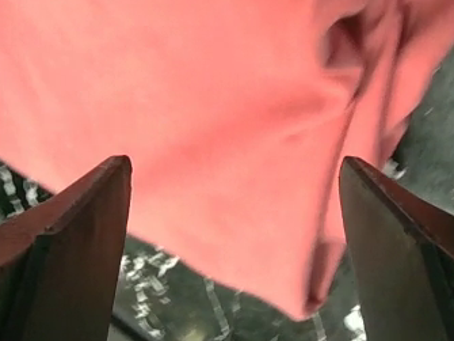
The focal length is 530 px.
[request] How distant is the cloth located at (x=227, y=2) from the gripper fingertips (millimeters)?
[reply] 61 mm
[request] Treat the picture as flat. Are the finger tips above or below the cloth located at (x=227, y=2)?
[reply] below
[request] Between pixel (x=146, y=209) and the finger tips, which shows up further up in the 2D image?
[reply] the finger tips
